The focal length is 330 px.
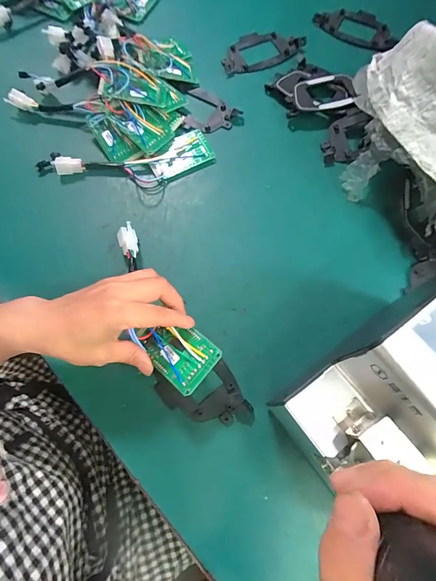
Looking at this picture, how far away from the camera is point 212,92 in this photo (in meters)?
0.477

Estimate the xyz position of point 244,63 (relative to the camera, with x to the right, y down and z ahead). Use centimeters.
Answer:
(3.7, -33.0, 48.8)

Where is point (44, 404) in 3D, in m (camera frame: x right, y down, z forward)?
(-0.253, 0.166, 0.469)

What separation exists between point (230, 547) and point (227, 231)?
313mm

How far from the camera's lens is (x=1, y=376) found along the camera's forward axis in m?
0.485

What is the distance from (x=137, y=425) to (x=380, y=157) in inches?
15.22

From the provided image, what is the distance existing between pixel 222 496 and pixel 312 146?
421 millimetres

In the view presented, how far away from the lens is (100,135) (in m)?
0.432

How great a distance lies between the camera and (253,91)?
475 mm

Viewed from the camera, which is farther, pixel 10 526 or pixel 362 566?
pixel 10 526

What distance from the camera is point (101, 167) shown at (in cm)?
42.2

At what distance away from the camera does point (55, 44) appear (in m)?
0.477

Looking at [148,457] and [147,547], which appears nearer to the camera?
[148,457]

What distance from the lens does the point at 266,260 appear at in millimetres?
389

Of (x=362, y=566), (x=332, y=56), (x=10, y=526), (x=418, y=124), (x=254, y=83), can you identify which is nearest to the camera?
(x=362, y=566)

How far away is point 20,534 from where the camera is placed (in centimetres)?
25.3

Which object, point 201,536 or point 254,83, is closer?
point 201,536

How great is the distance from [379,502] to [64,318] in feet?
0.757

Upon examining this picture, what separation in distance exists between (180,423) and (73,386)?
11.5 centimetres

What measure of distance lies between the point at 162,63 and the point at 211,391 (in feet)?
1.448

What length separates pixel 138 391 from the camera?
1.091 ft

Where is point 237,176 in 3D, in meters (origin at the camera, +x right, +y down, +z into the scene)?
(0.024, -0.145, 0.426)

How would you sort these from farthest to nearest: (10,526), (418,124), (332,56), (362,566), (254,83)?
(332,56) > (254,83) > (418,124) > (10,526) > (362,566)
